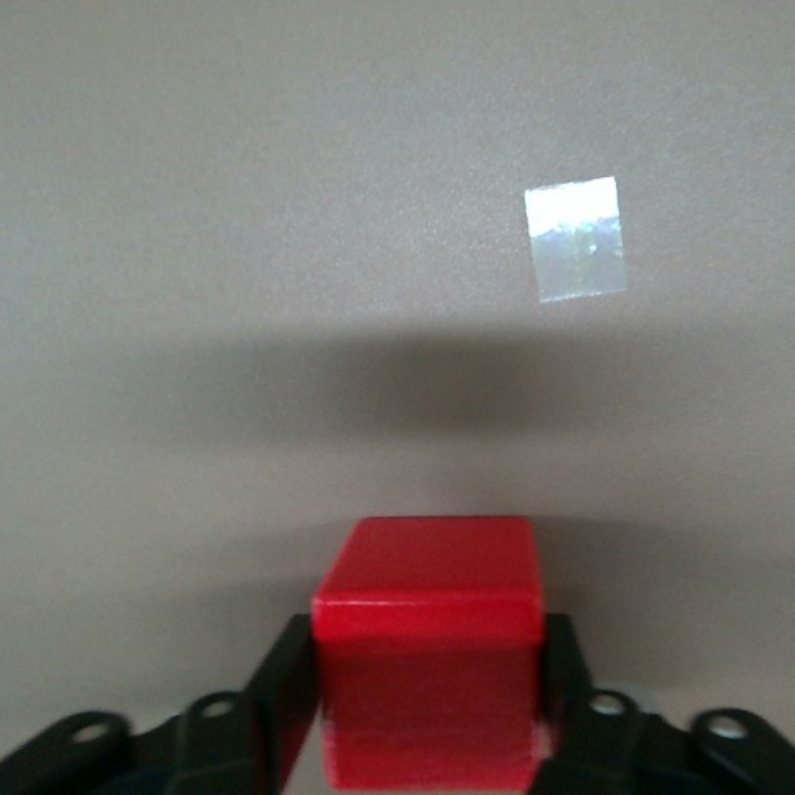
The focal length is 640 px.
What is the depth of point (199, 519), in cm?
18.4
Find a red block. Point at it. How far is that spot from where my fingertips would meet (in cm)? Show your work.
Where the fingertips would meet: pixel (428, 647), depth ≈ 16.4 cm
Red block: pixel (428, 605), depth ≈ 13.9 cm
Forward = object depth - fingertip depth = 13.9 - 16.4 = -2.5 cm
Right of the fingertips ≈ 0.1 cm
Down from the fingertips ≈ -1.9 cm
Distance = √(forward² + right² + down²) = √((-2.5)² + 0.1² + (-1.9)²) = 3.1 cm
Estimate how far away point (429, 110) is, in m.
0.165
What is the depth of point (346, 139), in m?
0.166
